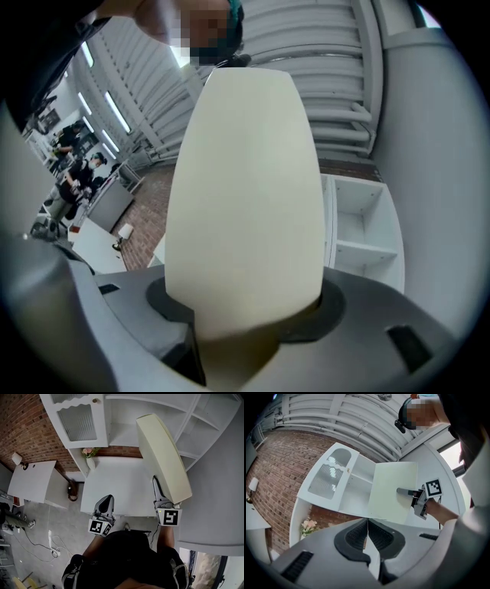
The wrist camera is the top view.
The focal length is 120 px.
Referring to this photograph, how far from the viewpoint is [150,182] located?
2.062m

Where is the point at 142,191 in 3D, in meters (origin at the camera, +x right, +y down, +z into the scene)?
(-2.127, -0.091, 1.937)

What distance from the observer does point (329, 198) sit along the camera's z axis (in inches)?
16.84

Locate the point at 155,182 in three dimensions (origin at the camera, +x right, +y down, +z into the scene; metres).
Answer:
(-1.770, -0.269, 1.947)

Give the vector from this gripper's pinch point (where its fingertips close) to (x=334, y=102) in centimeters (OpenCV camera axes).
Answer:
(99.1, -108.7, 77.1)

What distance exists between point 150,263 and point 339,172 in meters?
1.549

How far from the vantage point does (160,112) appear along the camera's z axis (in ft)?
5.442

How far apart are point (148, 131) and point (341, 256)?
3753mm

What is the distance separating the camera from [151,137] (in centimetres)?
225.8

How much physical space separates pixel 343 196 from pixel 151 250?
1.582 m

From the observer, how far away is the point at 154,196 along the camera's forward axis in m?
1.587

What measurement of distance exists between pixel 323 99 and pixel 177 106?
215.7 cm

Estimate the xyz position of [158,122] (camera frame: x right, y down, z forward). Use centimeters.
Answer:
(-190.1, -161.8, 190.8)

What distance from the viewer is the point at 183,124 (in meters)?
1.771

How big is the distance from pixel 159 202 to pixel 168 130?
5.546 ft

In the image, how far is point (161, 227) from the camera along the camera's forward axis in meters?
1.070

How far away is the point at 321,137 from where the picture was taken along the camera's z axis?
2.848 feet

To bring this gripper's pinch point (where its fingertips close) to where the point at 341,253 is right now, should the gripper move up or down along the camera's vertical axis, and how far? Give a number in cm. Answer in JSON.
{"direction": "down", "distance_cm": 15.7}

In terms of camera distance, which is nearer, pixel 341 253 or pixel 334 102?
pixel 341 253

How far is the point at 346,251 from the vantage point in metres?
0.309

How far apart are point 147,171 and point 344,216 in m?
4.295
